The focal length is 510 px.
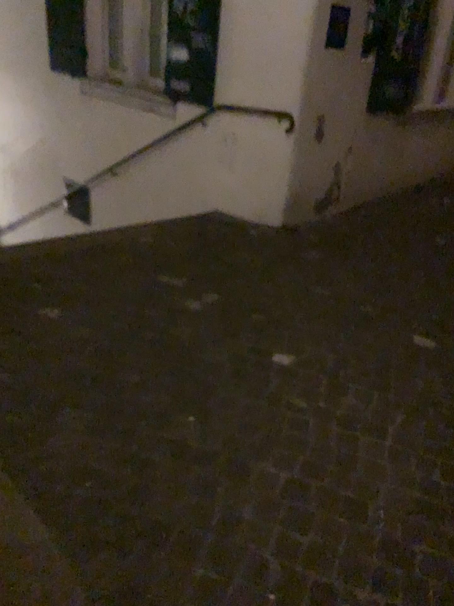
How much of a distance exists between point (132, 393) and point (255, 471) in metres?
0.62

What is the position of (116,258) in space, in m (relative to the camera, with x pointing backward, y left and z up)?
(-3.34, 0.72, 0.25)

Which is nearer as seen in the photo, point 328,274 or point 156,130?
point 328,274

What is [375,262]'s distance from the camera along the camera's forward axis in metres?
3.60

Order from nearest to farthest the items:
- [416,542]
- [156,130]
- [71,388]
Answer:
[416,542] < [71,388] < [156,130]

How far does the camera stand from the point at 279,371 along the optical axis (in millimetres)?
2266

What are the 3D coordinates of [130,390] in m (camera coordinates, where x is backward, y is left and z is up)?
(-2.07, 0.39, -0.38)

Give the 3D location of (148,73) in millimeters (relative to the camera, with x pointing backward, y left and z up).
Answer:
(-4609, 700, 2021)

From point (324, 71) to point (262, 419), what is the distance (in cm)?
293

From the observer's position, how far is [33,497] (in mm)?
1571

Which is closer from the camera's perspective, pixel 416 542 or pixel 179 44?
pixel 416 542

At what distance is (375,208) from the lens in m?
4.88

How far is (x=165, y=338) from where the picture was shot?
244cm

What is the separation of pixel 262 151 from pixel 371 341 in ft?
6.68

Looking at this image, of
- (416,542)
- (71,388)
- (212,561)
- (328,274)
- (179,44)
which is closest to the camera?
(212,561)

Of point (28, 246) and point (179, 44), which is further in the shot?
point (179, 44)

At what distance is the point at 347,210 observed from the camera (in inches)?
186

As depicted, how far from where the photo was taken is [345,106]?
167 inches

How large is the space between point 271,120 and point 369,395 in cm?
246

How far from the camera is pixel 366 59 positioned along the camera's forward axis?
13.7ft

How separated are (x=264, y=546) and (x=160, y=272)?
1.98m

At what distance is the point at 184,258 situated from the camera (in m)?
3.41

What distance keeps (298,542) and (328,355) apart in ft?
3.52
